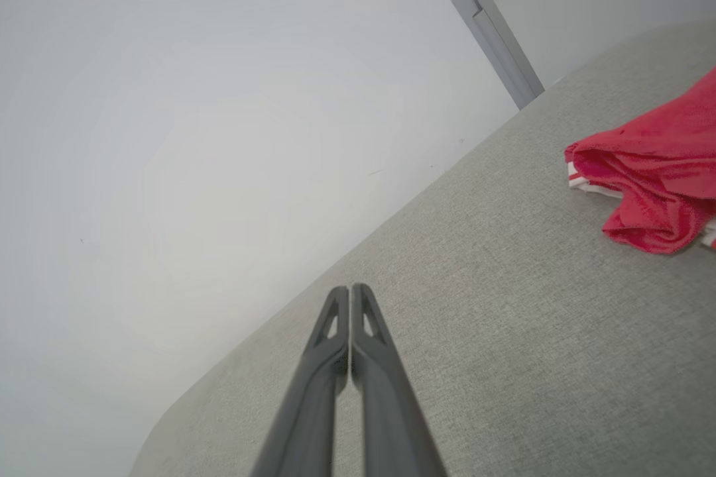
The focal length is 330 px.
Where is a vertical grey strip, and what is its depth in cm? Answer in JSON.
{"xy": [484, 18], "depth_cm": 50.0}
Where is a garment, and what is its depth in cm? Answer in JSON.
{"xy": [681, 161], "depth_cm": 15.1}
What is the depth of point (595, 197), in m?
0.224
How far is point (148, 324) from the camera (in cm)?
59.0
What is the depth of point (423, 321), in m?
0.261
